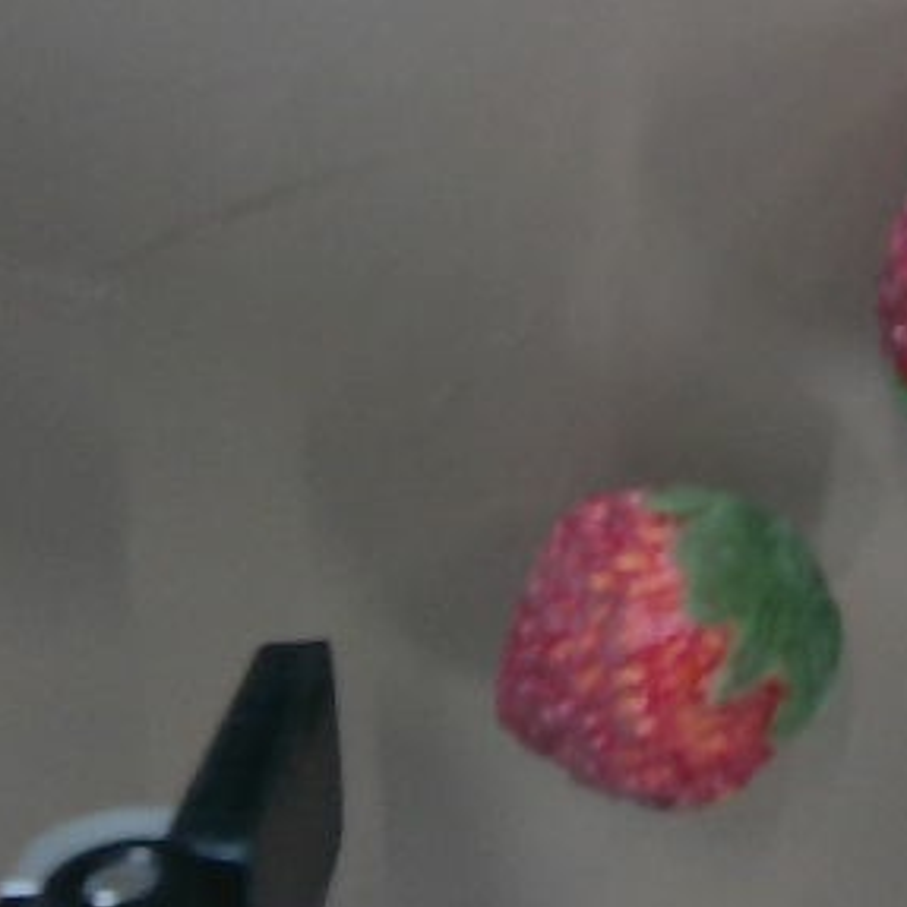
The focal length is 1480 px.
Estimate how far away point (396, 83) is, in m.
0.144
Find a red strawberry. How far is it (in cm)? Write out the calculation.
Location: (677, 633)
Edge pixels: (610, 790), (734, 499)
Size in the image = sqrt((734 - 610)**2 + (790 - 499)**2) = 316 px
Real size ~ 3.1 cm
Depth = focal length * real size / size in the image = 1480 * 3.1 / 316 = 14.5 cm
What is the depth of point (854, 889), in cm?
18.3
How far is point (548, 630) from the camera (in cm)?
14.4
